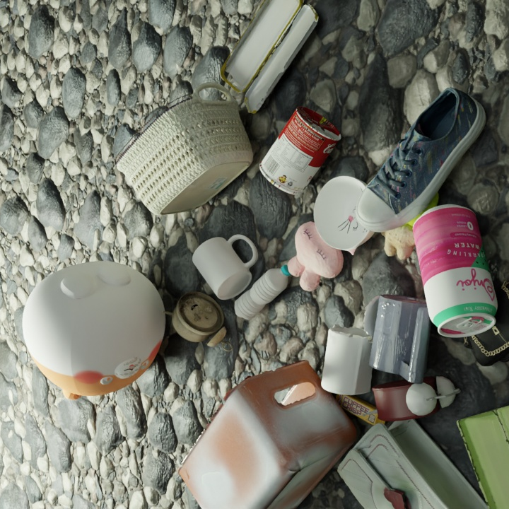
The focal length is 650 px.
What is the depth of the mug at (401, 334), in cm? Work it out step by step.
Edge pixels: (407, 297), (407, 381)
Physical size ≈ 12.0 cm
Apparent size = 381 - 297 = 84 px
Distance from the camera = focal length * physical size / apparent size = 650 * 12.0 / 84 = 92.9 cm
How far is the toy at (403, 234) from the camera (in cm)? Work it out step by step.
Edge pixels: (384, 240), (438, 201)
Physical size ≈ 9.9 cm
Apparent size = sqrt((438 - 384)^2 + (240 - 201)^2) = 67 px
Distance from the camera = focal length * physical size / apparent size = 650 * 9.9 / 67 = 96.0 cm
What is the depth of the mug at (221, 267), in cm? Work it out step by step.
Edge pixels: (207, 239), (243, 291)
Physical size ≈ 11.5 cm
Apparent size = sqrt((243 - 207)^2 + (291 - 239)^2) = 63 px
Distance from the camera = focal length * physical size / apparent size = 650 * 11.5 / 63 = 118.7 cm
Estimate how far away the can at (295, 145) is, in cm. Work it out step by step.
Edge pixels: (323, 116), (274, 186)
Physical size ≈ 14.0 cm
Apparent size = sqrt((323 - 274)^2 + (186 - 116)^2) = 85 px
Distance from the camera = focal length * physical size / apparent size = 650 * 14.0 / 85 = 107.1 cm
